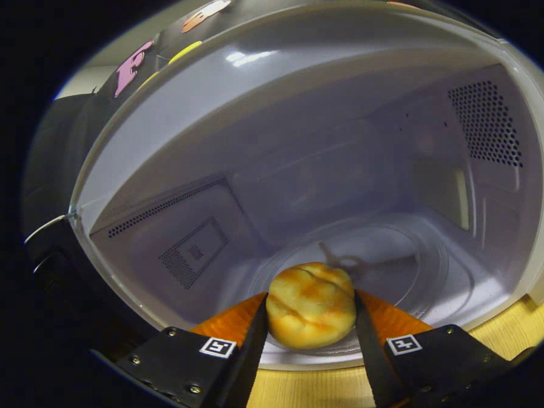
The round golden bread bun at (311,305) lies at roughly 10 cm from the camera.
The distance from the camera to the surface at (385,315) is 8 cm.
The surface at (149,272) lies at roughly 15 cm from the camera.
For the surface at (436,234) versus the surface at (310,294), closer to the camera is the surface at (310,294).
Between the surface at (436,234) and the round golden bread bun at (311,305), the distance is 17 cm.
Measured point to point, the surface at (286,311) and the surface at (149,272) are 13 cm apart.
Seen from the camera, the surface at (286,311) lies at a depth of 10 cm.
